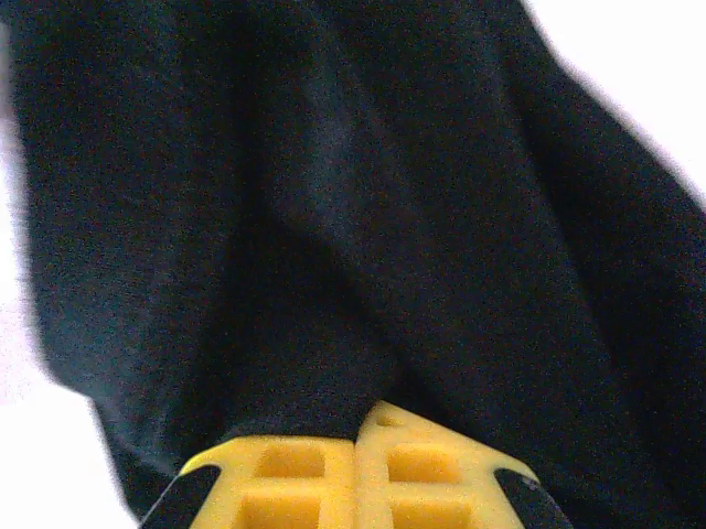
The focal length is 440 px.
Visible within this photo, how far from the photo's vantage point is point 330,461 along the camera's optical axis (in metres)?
0.066

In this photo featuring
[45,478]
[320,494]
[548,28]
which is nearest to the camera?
[320,494]

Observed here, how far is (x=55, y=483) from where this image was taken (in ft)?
0.816

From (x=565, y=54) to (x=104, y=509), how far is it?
0.430m

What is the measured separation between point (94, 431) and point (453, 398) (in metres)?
0.252

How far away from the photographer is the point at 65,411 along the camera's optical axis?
0.270 meters

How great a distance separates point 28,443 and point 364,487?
29.9 cm

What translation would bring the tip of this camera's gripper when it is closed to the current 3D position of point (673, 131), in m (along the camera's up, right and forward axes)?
(0.119, 0.206, 0.181)

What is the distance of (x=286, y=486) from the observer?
0.194ft

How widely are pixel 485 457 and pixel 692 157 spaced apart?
0.950 ft

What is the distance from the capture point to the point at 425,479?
0.231 ft

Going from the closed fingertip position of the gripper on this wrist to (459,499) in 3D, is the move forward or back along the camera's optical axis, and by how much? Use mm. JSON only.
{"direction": "back", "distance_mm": 36}

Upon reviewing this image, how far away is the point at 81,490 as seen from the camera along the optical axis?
243 millimetres

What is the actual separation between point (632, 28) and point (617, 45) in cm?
2.2

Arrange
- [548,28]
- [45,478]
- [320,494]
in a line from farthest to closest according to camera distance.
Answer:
[548,28] > [45,478] > [320,494]

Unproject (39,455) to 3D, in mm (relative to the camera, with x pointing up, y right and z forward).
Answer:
(-116, -188, 259)

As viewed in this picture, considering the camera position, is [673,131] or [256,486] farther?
[673,131]

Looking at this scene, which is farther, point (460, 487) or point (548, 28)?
point (548, 28)

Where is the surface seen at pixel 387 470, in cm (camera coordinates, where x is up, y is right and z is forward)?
(-3.1, 0.6, 6.5)

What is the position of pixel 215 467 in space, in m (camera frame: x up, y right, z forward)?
(-0.030, -0.020, 0.063)

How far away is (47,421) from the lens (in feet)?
0.884

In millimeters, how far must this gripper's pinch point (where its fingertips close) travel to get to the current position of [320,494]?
37

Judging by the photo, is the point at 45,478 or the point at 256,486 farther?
the point at 45,478

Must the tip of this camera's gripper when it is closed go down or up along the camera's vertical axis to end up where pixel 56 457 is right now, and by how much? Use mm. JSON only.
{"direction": "down", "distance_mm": 82}

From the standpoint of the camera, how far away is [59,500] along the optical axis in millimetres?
243

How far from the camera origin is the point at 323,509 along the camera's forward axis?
0.055m
